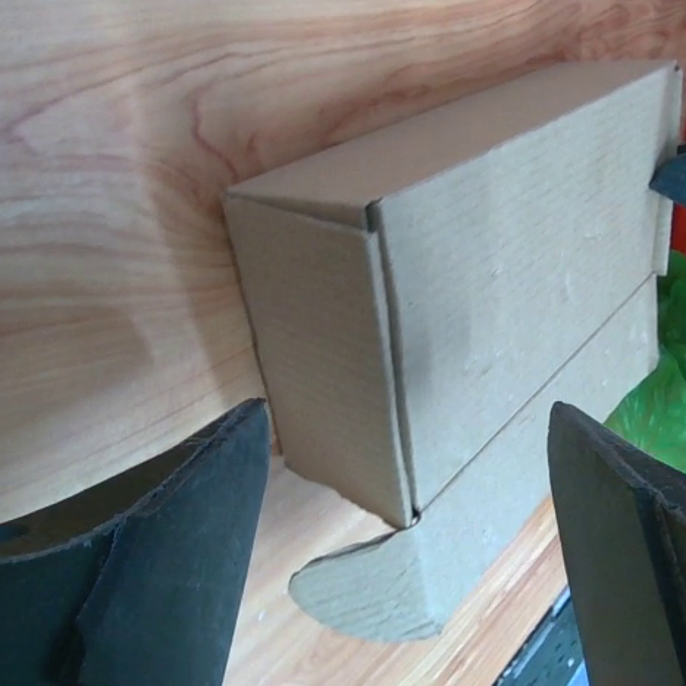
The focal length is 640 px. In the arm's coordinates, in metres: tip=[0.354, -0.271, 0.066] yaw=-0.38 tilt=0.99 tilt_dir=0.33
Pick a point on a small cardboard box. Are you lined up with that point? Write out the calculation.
Small cardboard box: at (450, 246)
Going straight down, the gripper lands at: (373, 401)
Offset right in the image ~ 0.017 m
Offset up in the image ~ 0.037 m
Image right, in the arm's axes = (cos(yaw), sin(yaw)) = (cos(-0.38), sin(-0.38)) = (0.929, -0.371)
Image up, in the arm's axes = (-sin(yaw), cos(yaw)) = (0.371, 0.929)
Move = offset right * image right + offset up * image up = 0.017 * (0.929, -0.371) + 0.037 * (0.371, 0.929) = (0.030, 0.028) m
Goal = tip + move = (0.354, -0.271) + (0.030, 0.028) = (0.384, -0.243) m
Length of the move = sqrt(0.030**2 + 0.028**2) = 0.041 m
Lined up (within 0.02 m)? 0.041 >= 0.02, so no
